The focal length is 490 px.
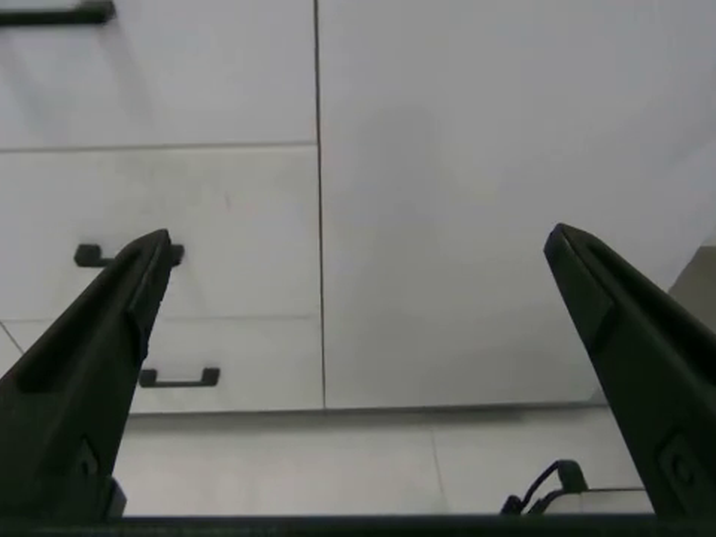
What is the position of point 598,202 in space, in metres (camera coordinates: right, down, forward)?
(0.228, -0.063, 0.479)

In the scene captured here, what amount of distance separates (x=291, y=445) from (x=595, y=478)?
463 millimetres

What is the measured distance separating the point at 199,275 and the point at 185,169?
4.96 inches

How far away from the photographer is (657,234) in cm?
51.6

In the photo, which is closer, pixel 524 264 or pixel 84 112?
pixel 84 112

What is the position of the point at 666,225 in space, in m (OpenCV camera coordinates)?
(0.309, -0.042, 0.509)

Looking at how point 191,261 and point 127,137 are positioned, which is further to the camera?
point 191,261

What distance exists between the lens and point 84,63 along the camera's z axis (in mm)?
345

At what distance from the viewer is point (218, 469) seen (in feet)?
2.343

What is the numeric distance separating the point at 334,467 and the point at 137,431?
314 mm

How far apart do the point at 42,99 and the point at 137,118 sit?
0.071m

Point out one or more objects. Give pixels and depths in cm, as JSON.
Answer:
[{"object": "drawer fronts", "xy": [91, 209], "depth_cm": 42.9}]

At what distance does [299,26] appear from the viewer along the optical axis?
0.342m

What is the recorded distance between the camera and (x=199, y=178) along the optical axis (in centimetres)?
41.7

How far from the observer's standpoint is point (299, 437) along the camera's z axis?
75.3 cm

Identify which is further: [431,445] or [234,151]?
[431,445]

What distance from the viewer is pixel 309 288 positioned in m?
0.522

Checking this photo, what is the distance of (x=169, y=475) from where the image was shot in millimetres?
704
